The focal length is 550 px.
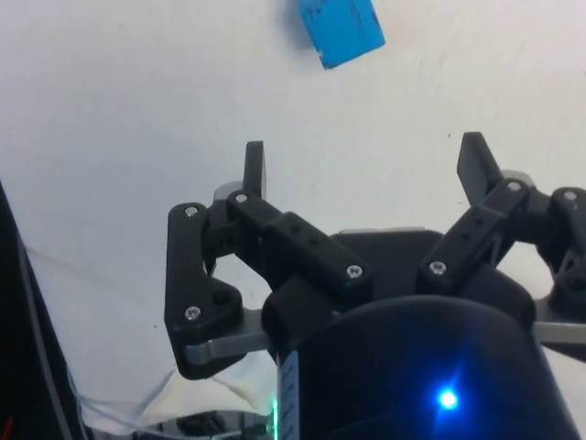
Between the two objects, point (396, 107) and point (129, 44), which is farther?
point (396, 107)

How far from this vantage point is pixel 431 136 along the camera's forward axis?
1.711 ft

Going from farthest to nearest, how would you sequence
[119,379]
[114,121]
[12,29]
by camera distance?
1. [119,379]
2. [114,121]
3. [12,29]

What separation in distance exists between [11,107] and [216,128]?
0.585 ft

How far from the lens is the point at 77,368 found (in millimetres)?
735

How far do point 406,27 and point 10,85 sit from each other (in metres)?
0.337

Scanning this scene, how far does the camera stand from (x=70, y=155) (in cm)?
52.6

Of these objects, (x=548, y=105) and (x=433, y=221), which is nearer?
(x=548, y=105)

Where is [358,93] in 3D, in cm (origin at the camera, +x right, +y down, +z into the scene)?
(5.6, -12.0, 49.2)

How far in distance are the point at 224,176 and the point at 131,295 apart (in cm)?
20.4

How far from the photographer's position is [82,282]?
2.075 feet

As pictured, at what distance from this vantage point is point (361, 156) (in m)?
0.534

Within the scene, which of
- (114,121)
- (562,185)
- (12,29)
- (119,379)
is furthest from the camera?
(119,379)

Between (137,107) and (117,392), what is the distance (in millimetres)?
445

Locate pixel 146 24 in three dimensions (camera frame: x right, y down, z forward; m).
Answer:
(-0.118, -0.165, 0.450)

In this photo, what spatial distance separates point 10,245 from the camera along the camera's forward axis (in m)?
0.590

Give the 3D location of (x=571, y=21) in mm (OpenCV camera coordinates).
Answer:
(225, -169, 456)

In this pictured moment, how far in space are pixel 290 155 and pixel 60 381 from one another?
18.75 inches

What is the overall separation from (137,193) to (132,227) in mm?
46

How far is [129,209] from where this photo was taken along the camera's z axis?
56.8cm

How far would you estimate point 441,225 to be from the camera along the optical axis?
0.591m

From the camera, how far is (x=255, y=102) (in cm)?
49.5

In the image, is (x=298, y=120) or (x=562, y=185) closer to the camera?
(x=298, y=120)
